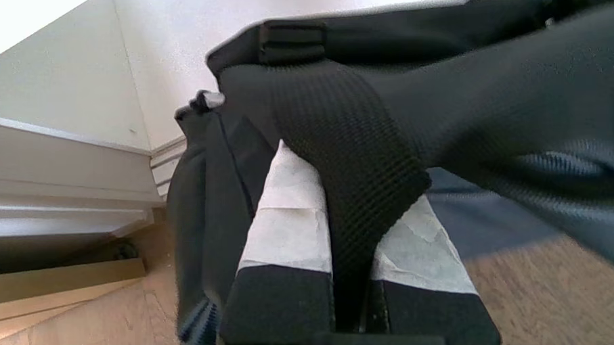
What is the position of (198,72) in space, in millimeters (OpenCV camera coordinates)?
(-224, -207, 882)

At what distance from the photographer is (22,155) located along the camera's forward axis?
0.623m

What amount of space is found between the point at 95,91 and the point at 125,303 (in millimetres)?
462

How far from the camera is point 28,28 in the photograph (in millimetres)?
439

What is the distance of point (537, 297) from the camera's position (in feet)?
2.429

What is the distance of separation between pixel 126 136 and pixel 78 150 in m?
0.136

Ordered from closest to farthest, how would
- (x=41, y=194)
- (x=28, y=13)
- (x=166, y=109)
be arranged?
(x=28, y=13) → (x=41, y=194) → (x=166, y=109)

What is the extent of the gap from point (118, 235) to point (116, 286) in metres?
0.112

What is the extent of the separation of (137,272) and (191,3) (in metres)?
0.586

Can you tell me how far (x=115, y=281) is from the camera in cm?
85.7

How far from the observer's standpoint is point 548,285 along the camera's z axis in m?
0.734

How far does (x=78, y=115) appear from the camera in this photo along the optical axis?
29.38 inches

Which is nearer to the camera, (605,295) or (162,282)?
(605,295)

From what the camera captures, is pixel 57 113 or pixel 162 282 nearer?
pixel 57 113

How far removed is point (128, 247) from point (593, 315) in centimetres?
88.3

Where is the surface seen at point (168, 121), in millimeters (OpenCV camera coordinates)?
(-287, -107, 891)

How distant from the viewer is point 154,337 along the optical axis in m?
0.924

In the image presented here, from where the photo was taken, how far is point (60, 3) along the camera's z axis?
1.413 ft

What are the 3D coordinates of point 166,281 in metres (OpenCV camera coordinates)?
(-0.297, 0.228, 0.927)

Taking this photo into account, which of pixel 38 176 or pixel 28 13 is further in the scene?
pixel 38 176

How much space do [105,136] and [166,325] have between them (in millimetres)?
409

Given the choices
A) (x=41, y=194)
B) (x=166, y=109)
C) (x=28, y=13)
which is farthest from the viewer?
(x=166, y=109)

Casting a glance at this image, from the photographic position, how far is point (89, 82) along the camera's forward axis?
31.65 inches
